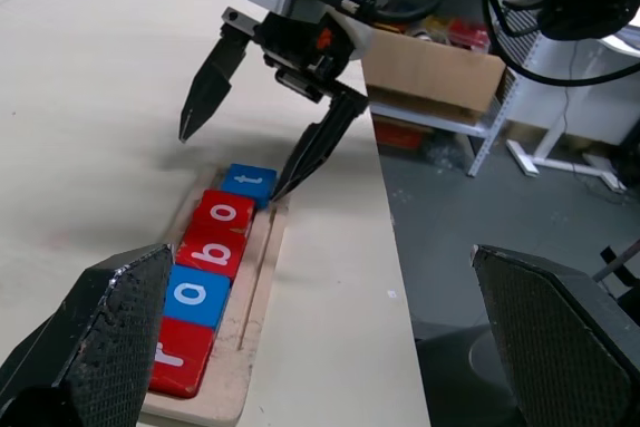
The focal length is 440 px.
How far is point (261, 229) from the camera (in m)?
0.27
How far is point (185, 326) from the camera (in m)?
0.20
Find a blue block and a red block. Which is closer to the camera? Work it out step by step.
Blue block: pixel (197, 293), depth ≈ 21.6 cm
Red block: pixel (185, 343), depth ≈ 19.5 cm
Depths: 19.5 < 21.6
Answer: red block
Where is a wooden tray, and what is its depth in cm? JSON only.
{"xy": [217, 405], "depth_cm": 18.5}
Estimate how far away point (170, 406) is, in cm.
18.0
